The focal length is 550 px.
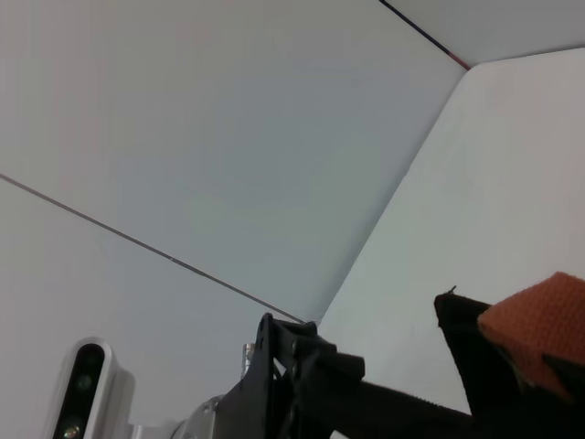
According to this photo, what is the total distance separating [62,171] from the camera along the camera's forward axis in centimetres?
63.8

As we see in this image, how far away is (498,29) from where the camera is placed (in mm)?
616

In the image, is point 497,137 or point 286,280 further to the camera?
point 286,280

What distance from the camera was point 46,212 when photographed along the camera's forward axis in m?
0.640

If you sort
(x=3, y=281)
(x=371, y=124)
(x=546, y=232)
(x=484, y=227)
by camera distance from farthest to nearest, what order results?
(x=371, y=124), (x=3, y=281), (x=484, y=227), (x=546, y=232)

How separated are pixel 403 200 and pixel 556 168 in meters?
0.227

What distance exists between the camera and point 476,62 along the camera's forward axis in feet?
2.362

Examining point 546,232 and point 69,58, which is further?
point 69,58

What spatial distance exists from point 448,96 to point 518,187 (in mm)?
268

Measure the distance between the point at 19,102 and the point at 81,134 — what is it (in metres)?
0.070

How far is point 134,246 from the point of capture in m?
0.677

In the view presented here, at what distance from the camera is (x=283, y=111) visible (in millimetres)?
700

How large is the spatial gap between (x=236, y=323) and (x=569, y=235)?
43.2 centimetres

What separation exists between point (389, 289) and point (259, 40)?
1.105ft

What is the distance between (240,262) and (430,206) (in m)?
0.251

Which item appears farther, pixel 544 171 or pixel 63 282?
pixel 63 282

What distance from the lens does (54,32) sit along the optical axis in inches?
23.97

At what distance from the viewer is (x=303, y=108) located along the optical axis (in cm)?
70.7

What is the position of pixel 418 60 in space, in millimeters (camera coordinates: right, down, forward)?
(158, -212, 738)

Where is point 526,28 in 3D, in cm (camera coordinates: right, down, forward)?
(23.7, -20.1, 58.4)

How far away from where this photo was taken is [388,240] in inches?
26.95

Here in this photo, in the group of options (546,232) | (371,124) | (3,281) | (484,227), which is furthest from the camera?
(371,124)

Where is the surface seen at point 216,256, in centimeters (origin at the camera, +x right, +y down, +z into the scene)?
(-10.6, 4.6, 71.0)
